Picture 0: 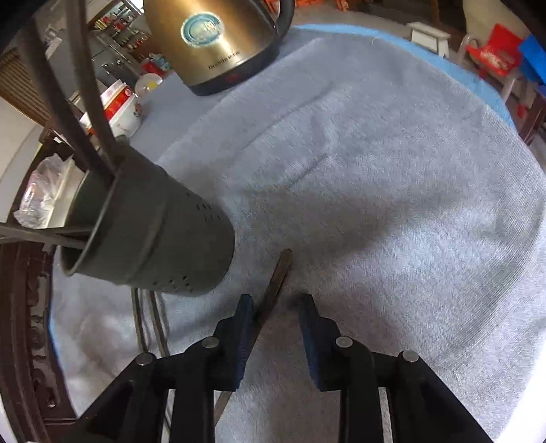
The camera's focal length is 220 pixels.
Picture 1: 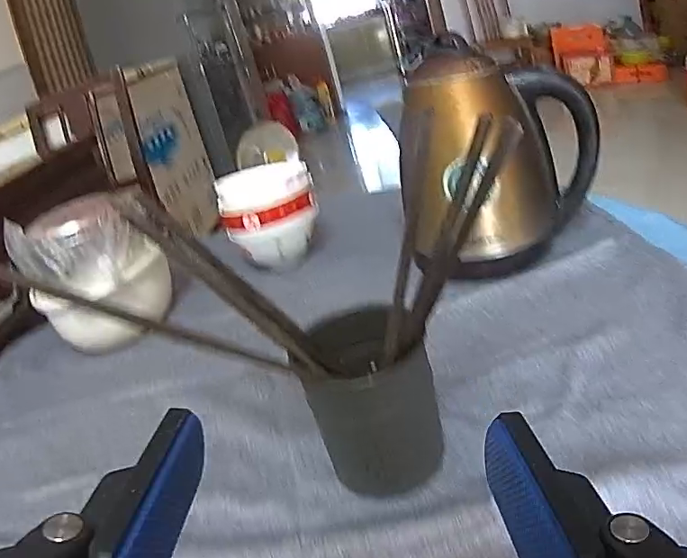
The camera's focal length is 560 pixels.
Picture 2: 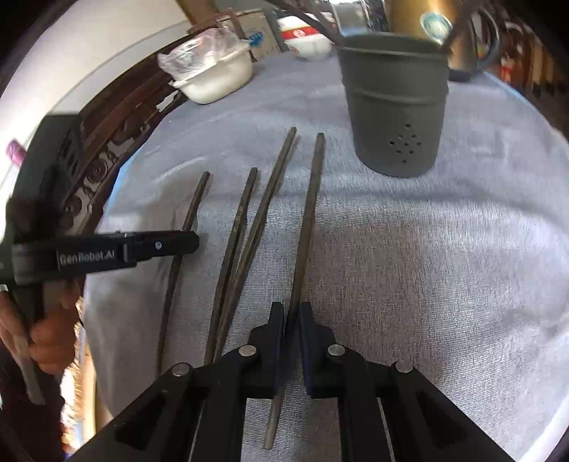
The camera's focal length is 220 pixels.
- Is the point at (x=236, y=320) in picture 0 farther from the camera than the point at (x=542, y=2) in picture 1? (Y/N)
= N
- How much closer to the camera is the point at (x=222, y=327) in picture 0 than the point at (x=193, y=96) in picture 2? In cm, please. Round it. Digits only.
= 26
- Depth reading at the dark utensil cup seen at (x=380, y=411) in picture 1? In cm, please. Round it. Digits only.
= 30
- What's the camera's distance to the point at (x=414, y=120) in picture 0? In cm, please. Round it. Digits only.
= 14
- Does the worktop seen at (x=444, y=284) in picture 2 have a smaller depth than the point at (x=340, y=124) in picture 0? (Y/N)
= Y
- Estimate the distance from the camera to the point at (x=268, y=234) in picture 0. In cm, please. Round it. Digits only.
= 15
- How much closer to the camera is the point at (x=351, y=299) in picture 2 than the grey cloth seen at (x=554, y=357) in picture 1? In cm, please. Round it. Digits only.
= 29
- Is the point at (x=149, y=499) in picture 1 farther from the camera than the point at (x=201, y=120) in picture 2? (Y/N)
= N
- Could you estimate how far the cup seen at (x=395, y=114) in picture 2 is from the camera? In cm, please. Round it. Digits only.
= 10
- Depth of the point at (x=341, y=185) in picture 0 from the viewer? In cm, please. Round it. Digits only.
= 15
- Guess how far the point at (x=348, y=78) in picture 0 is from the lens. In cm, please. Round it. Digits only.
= 19
